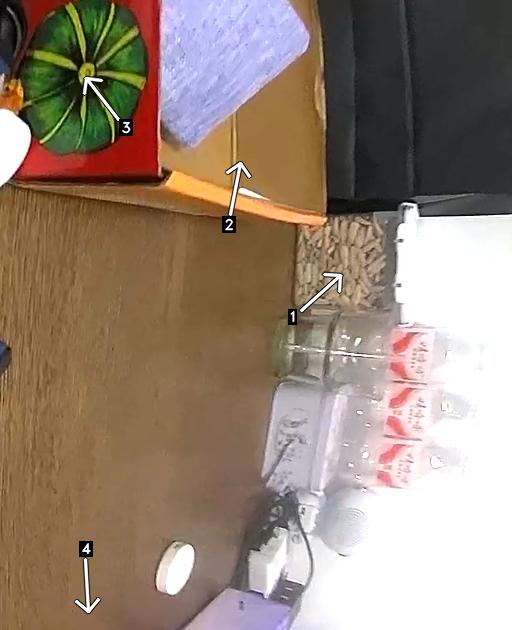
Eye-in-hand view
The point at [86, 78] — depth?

About 6.5in from the camera.

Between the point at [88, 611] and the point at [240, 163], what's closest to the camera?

The point at [88, 611] is nearer.

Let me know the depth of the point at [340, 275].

About 22.0in from the camera.

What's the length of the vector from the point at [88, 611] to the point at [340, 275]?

Straight line: 15.5in.

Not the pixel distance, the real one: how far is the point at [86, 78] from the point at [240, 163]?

roughly 9.1in

